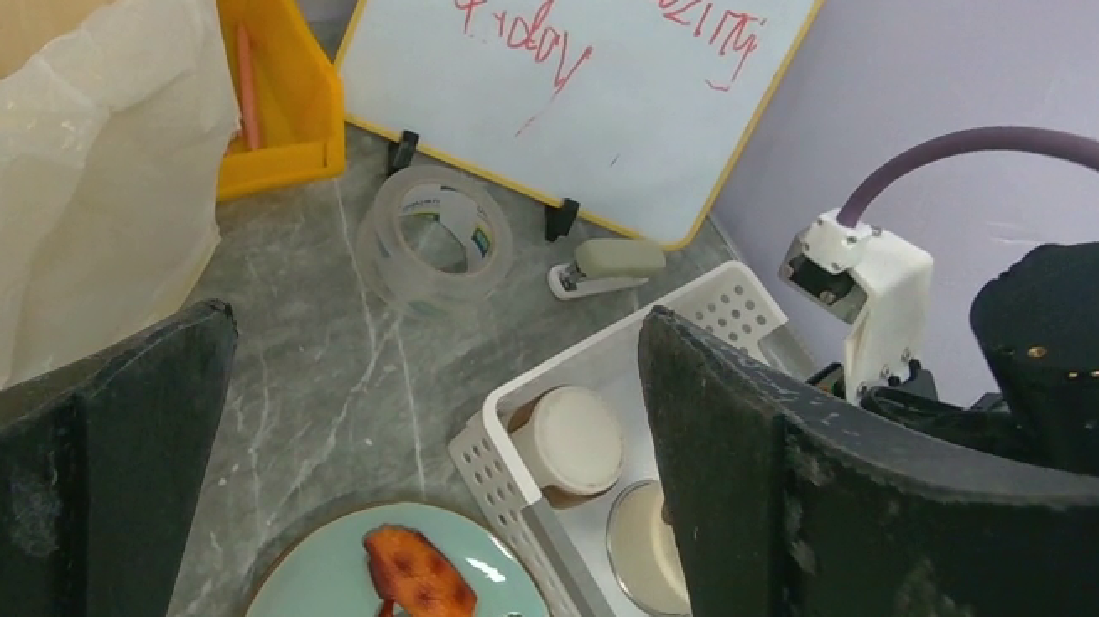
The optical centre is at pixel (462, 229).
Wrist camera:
**Question:** Could you estimate the x, y, z coordinates of the tape roll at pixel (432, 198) relative to the camera? I'd like them in centimeters, and the axes are x right, y down, z forward.
**Answer:** (-2.4, -2.4, 56.4)

**Question:** Give the food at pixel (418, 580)'s coordinates in the camera frame, in centimeters, with axes x right, y down, z forward.
**Answer:** (-2.5, 20.0, 40.9)

